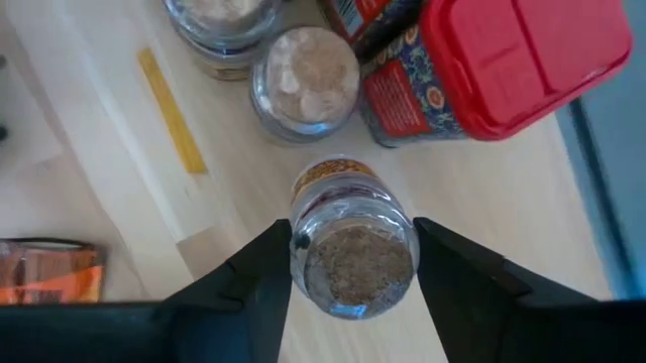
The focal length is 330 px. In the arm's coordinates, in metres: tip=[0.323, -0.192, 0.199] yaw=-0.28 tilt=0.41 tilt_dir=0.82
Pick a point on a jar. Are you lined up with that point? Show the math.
Jar: pixel (353, 245)
Spot straight below the gripper: (353, 236)
Offset right in the image ≈ -0.005 m
Offset up in the image ≈ 0.001 m
Image right, in the arm's axes = (cos(yaw), sin(yaw)) = (cos(-0.28), sin(-0.28)) = (0.961, -0.276)
Image up, in the arm's axes = (-sin(yaw), cos(yaw)) = (0.276, 0.961)
Move = offset right × image right + offset up × image up = -0.005 × (0.961, -0.276) + 0.001 × (0.276, 0.961) = (-0.005, 0.002) m
New position = tip + move = (0.323, -0.192) + (-0.005, 0.002) = (0.318, -0.190) m
Distance to move = √((-0.005)² + 0.002²) = 0.005 m
Lined up (within 0.02 m)? 0.005 < 0.02, so yes
